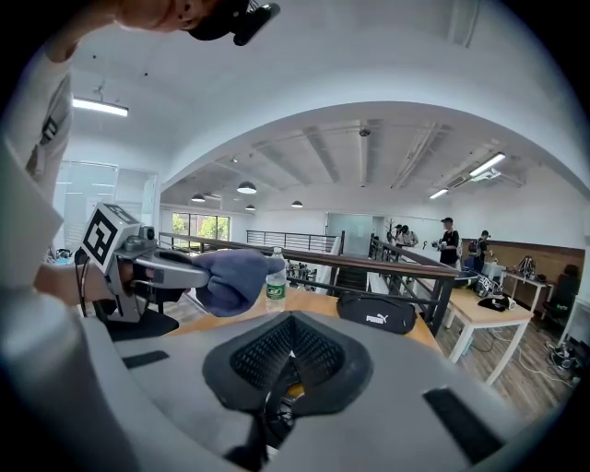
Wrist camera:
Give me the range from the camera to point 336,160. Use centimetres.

Approx. 386.1 centimetres.

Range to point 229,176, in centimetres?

Approx. 451.4 centimetres.

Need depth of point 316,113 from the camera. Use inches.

Approx. 34.9 inches.

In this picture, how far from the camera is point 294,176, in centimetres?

Approx. 474.5 centimetres.

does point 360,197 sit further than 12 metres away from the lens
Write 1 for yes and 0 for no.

0

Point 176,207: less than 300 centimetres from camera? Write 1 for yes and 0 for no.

0

